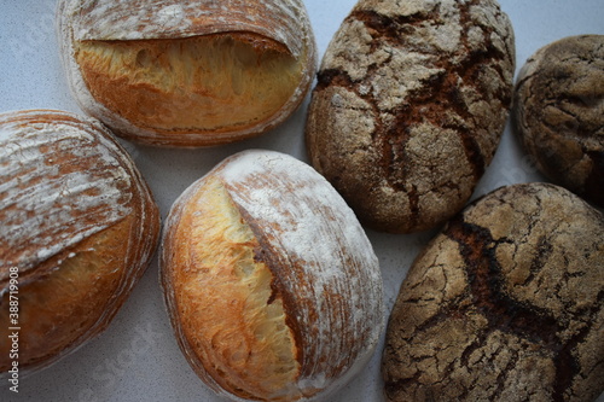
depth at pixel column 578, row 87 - 712 mm
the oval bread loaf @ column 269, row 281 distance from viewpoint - 620 mm
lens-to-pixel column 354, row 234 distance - 664 mm
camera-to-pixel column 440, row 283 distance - 694 mm
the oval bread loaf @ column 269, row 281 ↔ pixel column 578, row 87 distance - 364 mm
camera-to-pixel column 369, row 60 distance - 695 mm
